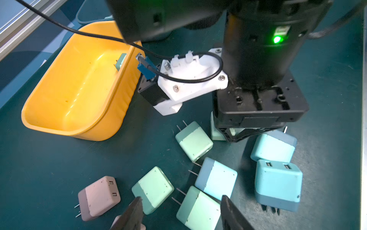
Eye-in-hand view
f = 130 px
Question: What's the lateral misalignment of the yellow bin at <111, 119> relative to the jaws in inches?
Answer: left: 4.3 inches

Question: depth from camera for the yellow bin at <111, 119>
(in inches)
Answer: around 7.9 inches

